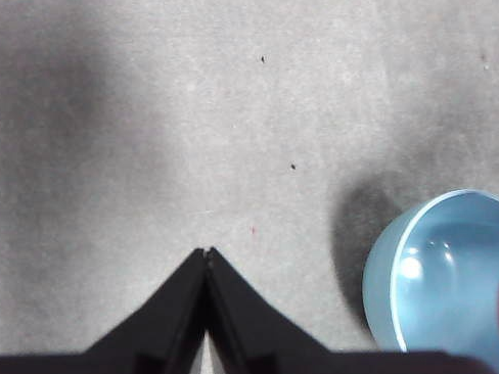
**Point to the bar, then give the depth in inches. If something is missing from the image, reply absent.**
absent

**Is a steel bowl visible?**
No

